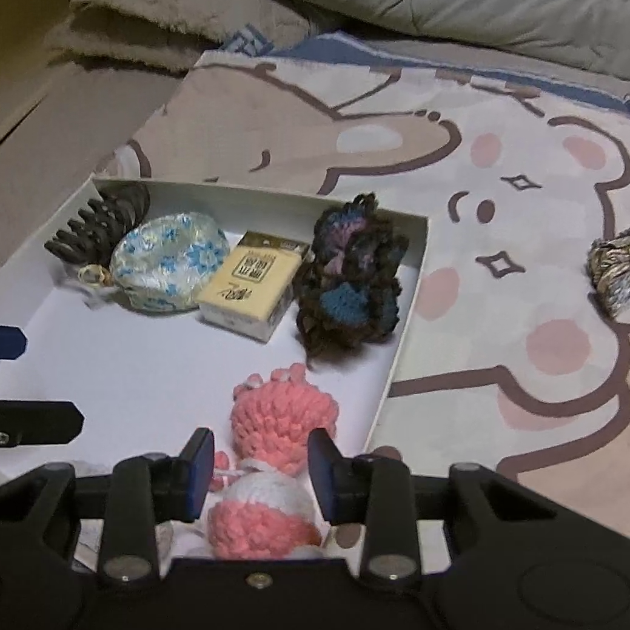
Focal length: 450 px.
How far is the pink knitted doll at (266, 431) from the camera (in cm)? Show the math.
Real size ≈ 5.6 cm
Edges: (237, 459), (315, 386)
Size in the image = √((315 - 237)² + (459 - 386)²) = 107 px
Distance = focal length × real size / size in the image = 450 × 5.6 / 107 = 23.6 cm
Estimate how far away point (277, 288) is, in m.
0.298
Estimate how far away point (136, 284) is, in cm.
32.1
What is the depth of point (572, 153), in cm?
33.0
